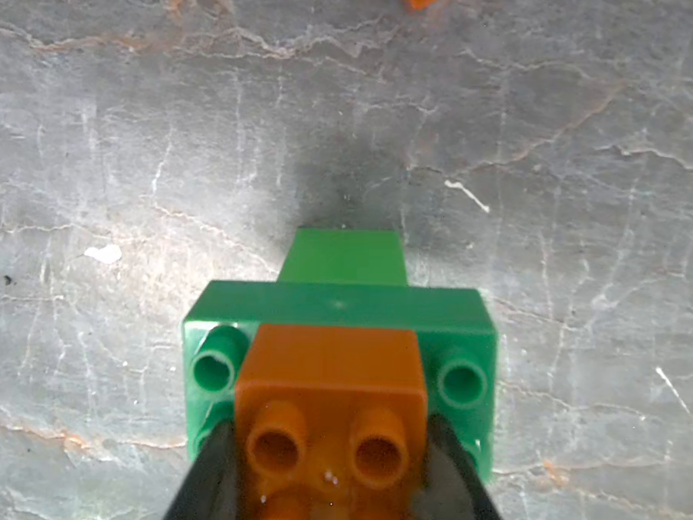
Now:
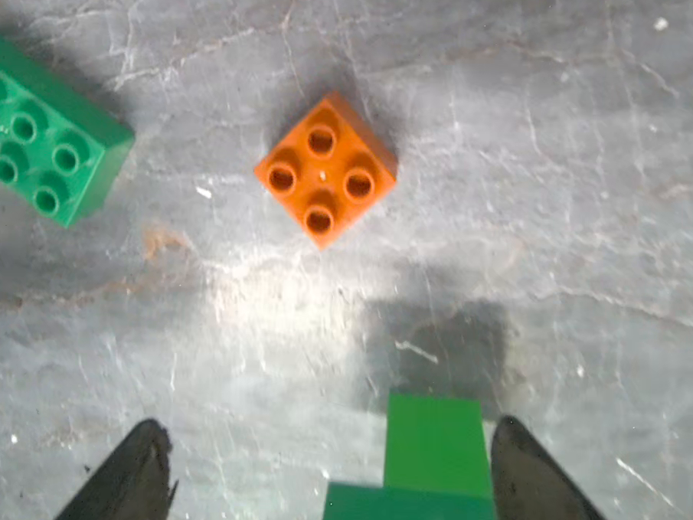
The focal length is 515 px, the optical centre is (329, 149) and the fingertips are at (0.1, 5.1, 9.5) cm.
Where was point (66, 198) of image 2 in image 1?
out of view
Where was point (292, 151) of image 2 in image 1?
out of view
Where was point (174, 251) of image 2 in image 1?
[206, 8]
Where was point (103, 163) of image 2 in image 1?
out of view
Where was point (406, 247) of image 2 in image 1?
[491, 63]
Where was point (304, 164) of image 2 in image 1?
out of view
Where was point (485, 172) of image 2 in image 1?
out of view
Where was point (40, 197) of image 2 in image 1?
out of view
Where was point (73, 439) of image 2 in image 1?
out of view
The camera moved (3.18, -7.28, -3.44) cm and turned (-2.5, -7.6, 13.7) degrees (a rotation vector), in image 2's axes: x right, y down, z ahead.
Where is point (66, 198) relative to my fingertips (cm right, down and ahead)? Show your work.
Same point in image 1: out of view, so can't triangulate
Estimated depth ≈ 16.6 cm
Right of the camera = (x - centre x) * depth / focal length = (66 - 329) * 16.6 / 515 = -8.5 cm
Down from the camera = (y - centre y) * depth / focal length = (198 - 149) * 16.6 / 515 = 1.6 cm
From the fingertips = (right, down, depth) - fingertips = (-8.5, 1.6, 16.6) - (0.1, 5.1, 9.5) = (-8.6, -3.5, 7.1) cm
If I closed now, would that point be between the fingertips? no
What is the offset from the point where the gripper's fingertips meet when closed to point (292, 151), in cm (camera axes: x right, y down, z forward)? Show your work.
Same point in image 1: out of view, so can't triangulate
Estimated depth ≈ 15.2 cm
Right of the camera = (x - centre x) * depth / focal length = (292 - 329) * 15.2 / 515 = -1.1 cm
Down from the camera = (y - centre y) * depth / focal length = (151 - 149) * 15.2 / 515 = 0.1 cm
From the fingertips = (right, down, depth) - fingertips = (-1.1, 0.1, 15.2) - (0.1, 5.1, 9.5) = (-1.2, -5.0, 5.7) cm
If I closed now, would that point be between the fingertips? no
